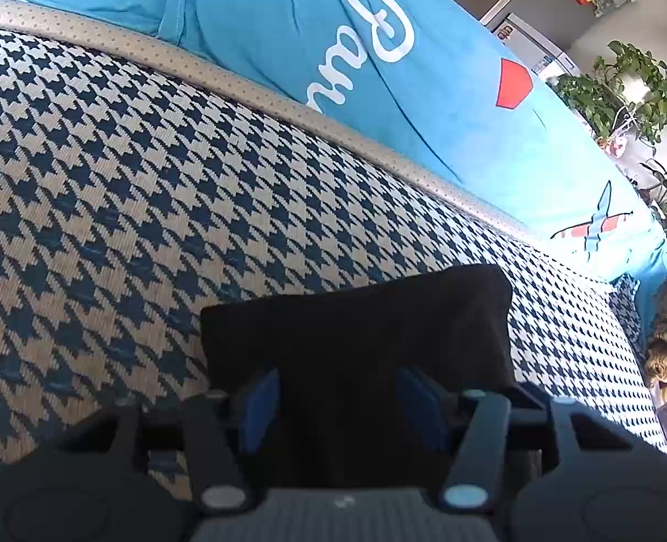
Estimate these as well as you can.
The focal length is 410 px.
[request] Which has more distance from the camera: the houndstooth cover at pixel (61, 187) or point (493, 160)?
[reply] point (493, 160)
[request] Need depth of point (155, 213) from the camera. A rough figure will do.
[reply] 204 millimeters
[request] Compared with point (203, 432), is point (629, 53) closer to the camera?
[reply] no
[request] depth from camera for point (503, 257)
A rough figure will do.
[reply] 431 millimeters
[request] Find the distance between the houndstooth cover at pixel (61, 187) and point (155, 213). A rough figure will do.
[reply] 55 millimeters
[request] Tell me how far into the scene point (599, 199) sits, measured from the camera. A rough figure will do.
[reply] 528 millimeters
